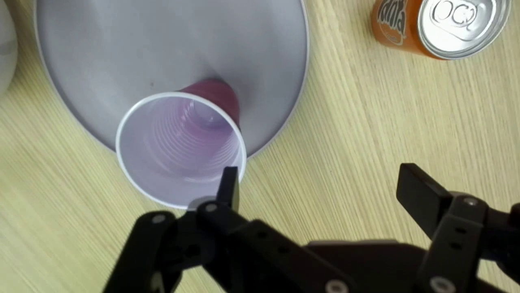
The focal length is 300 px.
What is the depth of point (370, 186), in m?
0.35
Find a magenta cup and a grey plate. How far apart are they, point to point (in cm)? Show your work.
Magenta cup: pixel (188, 126), depth ~ 30.3 cm
Grey plate: pixel (128, 49), depth ~ 30.1 cm
Difference in the image plane ~ 9.8 cm
Depth difference = 30.3 - 30.1 = 0.2 cm
Total distance = sqrt(difference in the image plane**2 + depth difference**2) = sqrt(9.8**2 + 0.2**2) = 9.8 cm
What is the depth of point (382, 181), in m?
0.34
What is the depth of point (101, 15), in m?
0.29
